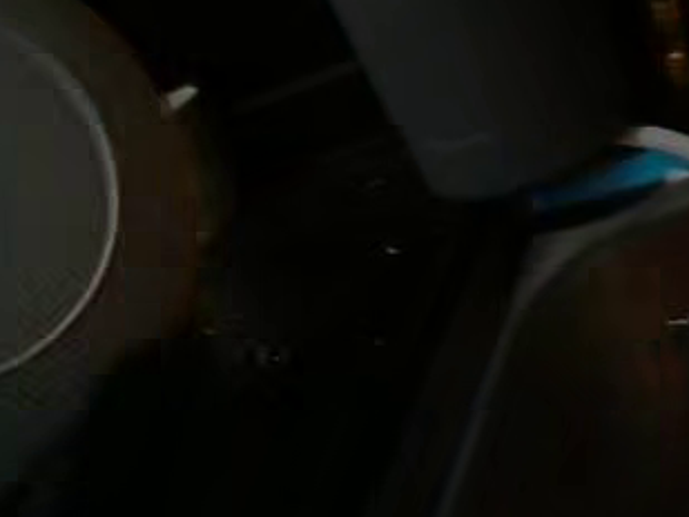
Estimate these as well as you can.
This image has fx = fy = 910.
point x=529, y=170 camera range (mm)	400
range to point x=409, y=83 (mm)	397
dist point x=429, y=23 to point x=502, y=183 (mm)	81
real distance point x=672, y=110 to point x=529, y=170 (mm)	77
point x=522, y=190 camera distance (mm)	411
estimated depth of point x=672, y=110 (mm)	411
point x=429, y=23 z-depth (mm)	375
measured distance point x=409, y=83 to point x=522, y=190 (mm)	73
